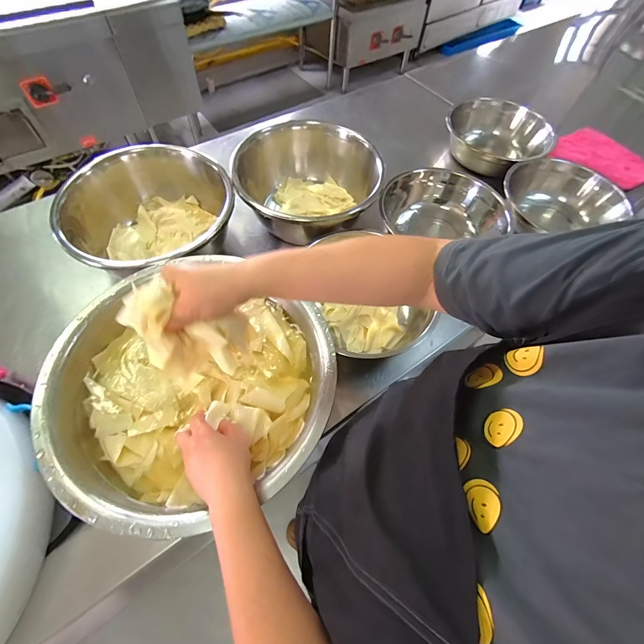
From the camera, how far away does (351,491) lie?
0.28 metres

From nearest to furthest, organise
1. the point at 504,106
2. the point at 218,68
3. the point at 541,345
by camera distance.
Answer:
the point at 541,345, the point at 504,106, the point at 218,68

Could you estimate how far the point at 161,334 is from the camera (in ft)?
1.05

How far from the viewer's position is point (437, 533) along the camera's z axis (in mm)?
194

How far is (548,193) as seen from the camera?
795 mm

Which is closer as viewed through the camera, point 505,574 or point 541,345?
point 505,574

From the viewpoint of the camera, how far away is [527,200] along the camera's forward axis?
82.2 cm

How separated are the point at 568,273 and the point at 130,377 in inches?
20.69

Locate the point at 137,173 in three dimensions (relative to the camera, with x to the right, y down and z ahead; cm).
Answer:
(-34.7, -27.8, 61.0)

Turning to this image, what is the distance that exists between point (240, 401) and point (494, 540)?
351mm

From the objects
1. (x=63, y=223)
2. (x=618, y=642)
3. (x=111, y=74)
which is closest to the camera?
(x=618, y=642)

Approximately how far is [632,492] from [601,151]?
3.686ft

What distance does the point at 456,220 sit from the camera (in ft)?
2.48

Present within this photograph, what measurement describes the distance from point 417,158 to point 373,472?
91.7 centimetres

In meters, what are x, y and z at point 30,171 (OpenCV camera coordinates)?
(-1.265, -0.654, 1.411)

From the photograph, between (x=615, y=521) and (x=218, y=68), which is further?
(x=218, y=68)

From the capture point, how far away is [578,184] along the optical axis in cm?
77.1

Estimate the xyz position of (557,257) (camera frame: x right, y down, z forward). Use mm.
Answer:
(170, -47, 235)

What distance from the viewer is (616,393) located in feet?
0.57

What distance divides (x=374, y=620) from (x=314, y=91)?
2881 mm

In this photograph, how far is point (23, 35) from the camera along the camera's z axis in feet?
3.73

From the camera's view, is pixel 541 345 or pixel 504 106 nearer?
pixel 541 345

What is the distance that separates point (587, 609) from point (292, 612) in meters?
0.23
